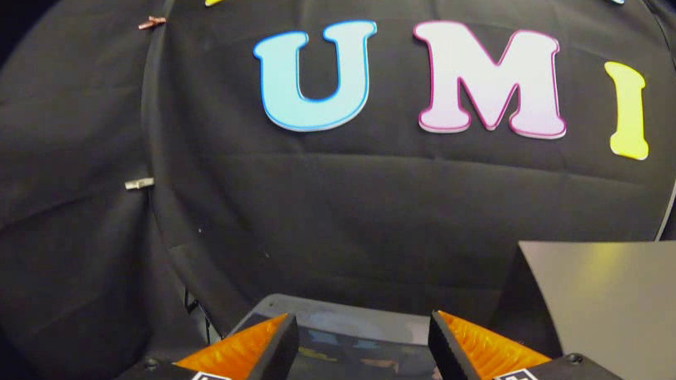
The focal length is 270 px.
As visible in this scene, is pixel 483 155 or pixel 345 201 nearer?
pixel 483 155

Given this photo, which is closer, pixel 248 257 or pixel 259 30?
pixel 259 30

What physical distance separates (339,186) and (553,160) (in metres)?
0.538

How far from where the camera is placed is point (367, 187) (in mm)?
658

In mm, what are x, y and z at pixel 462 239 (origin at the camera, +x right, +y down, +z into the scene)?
(307, 139, 616)

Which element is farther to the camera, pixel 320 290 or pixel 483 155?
pixel 320 290

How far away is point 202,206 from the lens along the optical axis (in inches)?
33.57

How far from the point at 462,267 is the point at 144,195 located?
1092 mm

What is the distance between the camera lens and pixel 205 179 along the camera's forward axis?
2.675 ft

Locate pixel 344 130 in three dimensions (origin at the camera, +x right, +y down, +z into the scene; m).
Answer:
(0.014, -0.163, 0.636)

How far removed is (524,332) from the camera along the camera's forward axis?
0.177m

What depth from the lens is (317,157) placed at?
67.6 cm

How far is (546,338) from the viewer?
0.433 ft

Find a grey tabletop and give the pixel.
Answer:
(626,305)

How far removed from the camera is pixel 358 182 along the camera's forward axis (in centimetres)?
66.3

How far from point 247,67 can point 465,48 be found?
559 mm

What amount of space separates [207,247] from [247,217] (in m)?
0.284

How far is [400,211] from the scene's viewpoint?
0.648m
